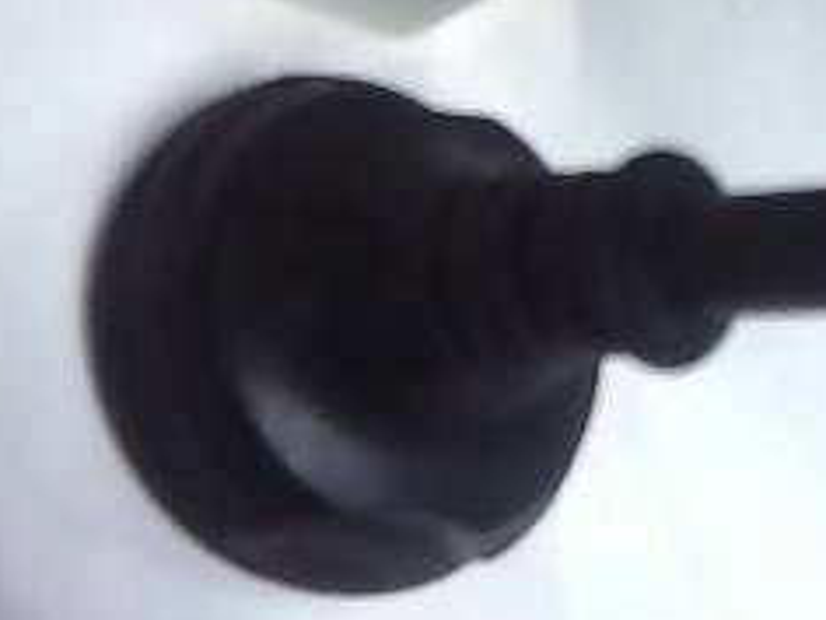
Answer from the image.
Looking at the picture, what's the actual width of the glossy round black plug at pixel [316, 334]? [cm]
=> 3.5 centimetres.
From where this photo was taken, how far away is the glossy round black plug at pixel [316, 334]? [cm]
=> 9.9 centimetres.
